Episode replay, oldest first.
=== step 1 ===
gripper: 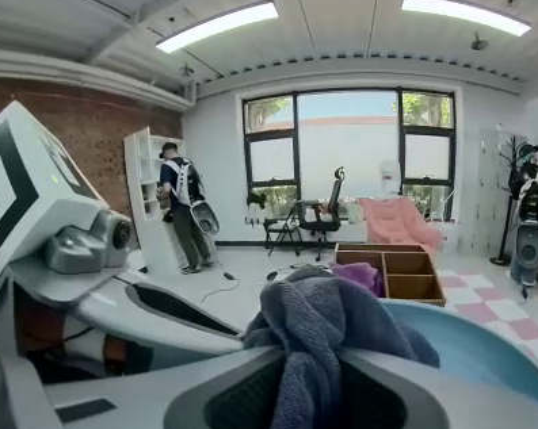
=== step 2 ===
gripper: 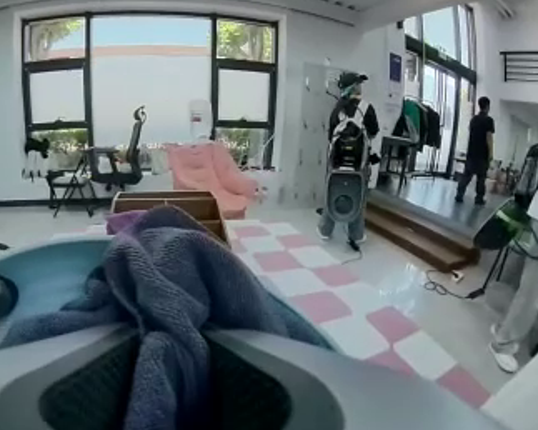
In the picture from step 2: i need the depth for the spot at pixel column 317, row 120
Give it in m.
~3.13 m.
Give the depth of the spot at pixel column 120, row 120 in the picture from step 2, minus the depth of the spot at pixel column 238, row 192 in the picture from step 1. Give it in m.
-0.92 m.
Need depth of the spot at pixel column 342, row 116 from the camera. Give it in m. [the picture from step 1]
~3.06 m.
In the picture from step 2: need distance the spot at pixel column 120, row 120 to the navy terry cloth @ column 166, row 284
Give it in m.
~3.39 m.
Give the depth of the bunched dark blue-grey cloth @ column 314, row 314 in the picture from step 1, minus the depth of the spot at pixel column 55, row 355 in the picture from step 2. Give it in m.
0.03 m.
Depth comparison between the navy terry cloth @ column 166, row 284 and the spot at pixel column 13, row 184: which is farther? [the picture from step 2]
The spot at pixel column 13, row 184.
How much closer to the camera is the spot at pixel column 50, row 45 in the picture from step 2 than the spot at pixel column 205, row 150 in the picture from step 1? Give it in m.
1.73 m.
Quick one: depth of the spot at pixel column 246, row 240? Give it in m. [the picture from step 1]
~3.64 m.
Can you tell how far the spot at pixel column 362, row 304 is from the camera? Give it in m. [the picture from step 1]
~0.09 m.
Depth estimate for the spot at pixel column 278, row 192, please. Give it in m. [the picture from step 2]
~3.42 m.
